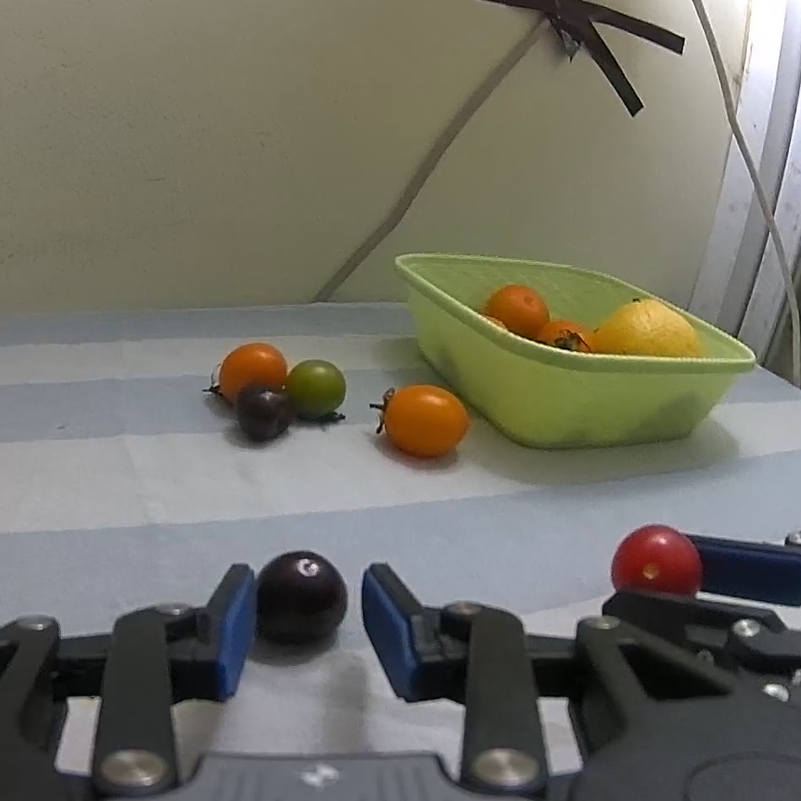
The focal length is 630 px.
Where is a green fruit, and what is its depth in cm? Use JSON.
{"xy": [315, 385], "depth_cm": 28.3}
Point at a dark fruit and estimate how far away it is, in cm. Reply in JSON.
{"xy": [301, 591], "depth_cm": 15.3}
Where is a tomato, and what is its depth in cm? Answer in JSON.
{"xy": [652, 556], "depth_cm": 16.0}
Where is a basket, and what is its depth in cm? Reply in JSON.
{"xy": [545, 397], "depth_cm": 27.0}
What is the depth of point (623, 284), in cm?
39.8
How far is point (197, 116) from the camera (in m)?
0.38
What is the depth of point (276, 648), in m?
0.17
